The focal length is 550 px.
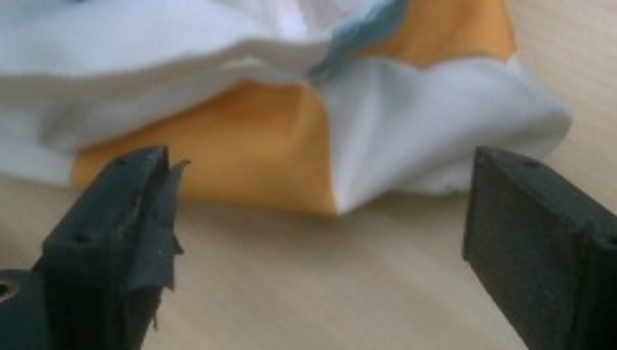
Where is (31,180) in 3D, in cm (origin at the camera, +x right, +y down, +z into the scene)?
(-12.3, 0.2, 23.5)

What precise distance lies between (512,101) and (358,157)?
59 millimetres

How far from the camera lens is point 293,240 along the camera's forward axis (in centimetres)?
20.9

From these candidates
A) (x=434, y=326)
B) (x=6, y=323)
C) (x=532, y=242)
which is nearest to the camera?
(x=6, y=323)

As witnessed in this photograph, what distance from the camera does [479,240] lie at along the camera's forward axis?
0.100 m

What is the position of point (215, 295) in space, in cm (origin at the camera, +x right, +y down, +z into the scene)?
(-3.3, 4.3, 19.5)

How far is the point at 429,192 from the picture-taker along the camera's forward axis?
21.2cm

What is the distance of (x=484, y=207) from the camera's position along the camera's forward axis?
0.098 m

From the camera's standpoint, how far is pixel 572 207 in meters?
0.080

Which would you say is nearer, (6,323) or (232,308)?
(6,323)

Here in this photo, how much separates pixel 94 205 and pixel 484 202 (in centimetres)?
6.5

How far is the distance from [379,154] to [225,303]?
0.249 ft

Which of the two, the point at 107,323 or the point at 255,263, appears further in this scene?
the point at 255,263

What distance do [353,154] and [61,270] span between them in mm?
141

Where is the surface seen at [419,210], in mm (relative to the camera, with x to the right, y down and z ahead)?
(42, 13, 212)

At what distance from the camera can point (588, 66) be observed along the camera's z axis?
229 millimetres

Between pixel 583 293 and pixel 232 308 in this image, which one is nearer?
pixel 583 293

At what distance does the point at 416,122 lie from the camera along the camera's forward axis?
201mm

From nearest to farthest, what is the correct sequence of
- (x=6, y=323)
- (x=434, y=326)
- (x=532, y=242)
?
(x=6, y=323) → (x=532, y=242) → (x=434, y=326)

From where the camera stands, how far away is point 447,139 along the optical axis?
0.659ft

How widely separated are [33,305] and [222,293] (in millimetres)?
137

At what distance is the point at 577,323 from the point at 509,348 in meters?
0.118

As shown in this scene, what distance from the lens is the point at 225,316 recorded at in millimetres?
193
